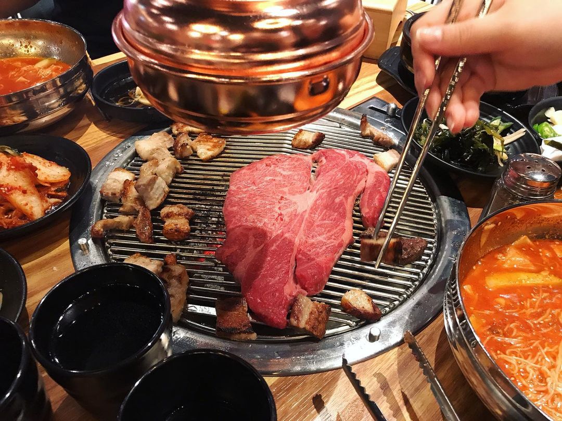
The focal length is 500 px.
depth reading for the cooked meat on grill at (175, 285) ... 38.3 cm
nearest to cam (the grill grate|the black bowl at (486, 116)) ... the grill grate
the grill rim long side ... 28.5 cm
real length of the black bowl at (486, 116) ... 14.3 cm
